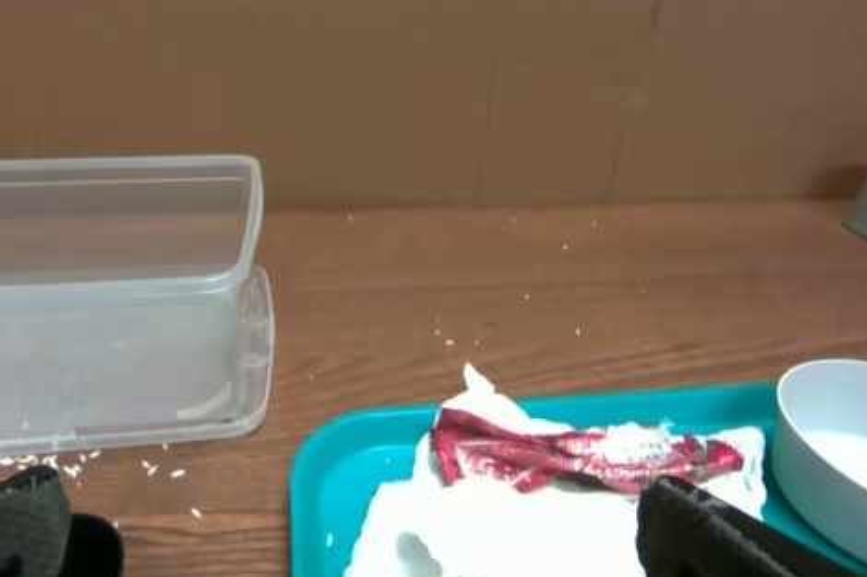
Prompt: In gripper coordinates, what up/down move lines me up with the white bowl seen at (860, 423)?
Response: Down: 0.139 m.

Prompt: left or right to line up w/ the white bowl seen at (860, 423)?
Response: right

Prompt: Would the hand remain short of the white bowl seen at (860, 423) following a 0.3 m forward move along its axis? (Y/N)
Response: N.

